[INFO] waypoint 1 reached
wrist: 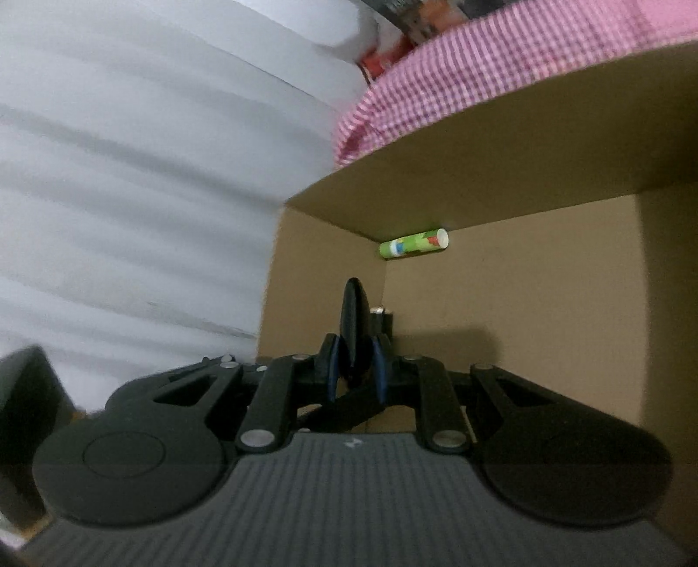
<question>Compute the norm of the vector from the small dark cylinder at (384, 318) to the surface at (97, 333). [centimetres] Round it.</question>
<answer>Best guess: 102 cm.</answer>
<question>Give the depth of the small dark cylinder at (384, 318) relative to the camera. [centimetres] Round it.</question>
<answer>29 cm from the camera.</answer>
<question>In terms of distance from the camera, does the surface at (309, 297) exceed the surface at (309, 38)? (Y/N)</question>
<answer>N</answer>
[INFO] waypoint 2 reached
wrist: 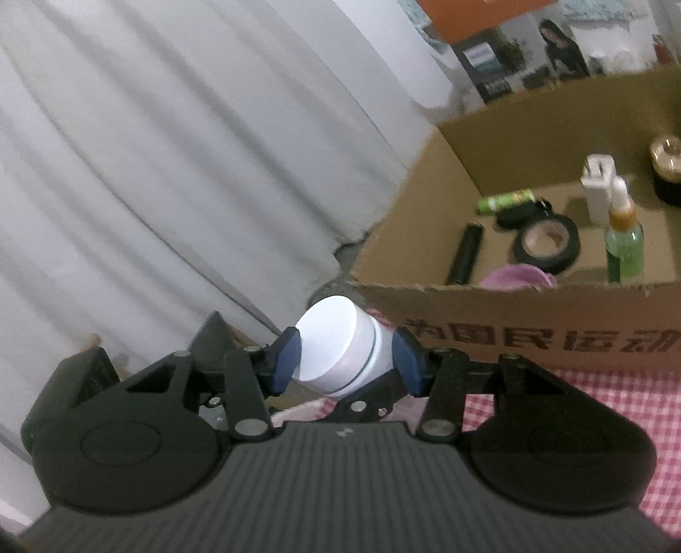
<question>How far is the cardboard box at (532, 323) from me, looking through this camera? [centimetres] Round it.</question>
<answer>The depth is 14 cm.</answer>
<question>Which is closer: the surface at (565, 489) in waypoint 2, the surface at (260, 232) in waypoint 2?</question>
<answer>The surface at (565, 489) in waypoint 2 is nearer.</answer>
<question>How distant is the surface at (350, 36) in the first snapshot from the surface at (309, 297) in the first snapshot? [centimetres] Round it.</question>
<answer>Just about 142 cm.</answer>
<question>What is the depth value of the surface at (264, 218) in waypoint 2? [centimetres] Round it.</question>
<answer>The depth is 119 cm.</answer>
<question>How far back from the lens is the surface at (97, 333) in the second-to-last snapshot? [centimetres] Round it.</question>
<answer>It's 80 cm away.</answer>
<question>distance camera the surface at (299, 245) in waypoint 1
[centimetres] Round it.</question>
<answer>It's 26 cm away.</answer>
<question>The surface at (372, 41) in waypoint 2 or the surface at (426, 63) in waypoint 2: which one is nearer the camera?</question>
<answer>The nearer one is the surface at (372, 41) in waypoint 2.</answer>
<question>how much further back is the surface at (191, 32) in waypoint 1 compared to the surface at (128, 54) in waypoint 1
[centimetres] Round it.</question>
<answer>Looks like 13 cm.</answer>
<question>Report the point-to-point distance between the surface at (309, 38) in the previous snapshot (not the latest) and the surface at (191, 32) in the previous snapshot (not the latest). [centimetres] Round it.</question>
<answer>The distance is about 50 cm.</answer>
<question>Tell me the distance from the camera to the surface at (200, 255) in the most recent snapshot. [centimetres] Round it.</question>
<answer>Estimated at 102 cm.</answer>
